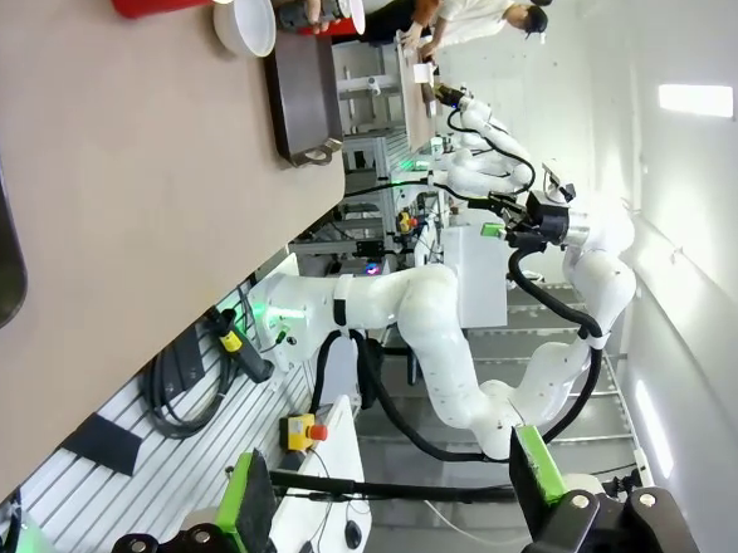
Of point (474, 120) and point (231, 334), the one sitting further away is point (474, 120).
The front-to-back separation from point (126, 313) back to point (660, 192) is 262 centimeters.
From the camera's viewpoint, the farther of point (317, 246) and point (580, 112) is point (580, 112).
Along the camera's viewing axis, point (411, 254) is 247 centimeters out.
Measured in 3D, the distance from point (660, 192) to point (126, 313) is 374 centimeters.
The distance separating point (411, 254) and point (474, 120) is roughly 79 centimeters.
The real-world distance between point (580, 112) and point (231, 334) is approximately 469 centimeters.
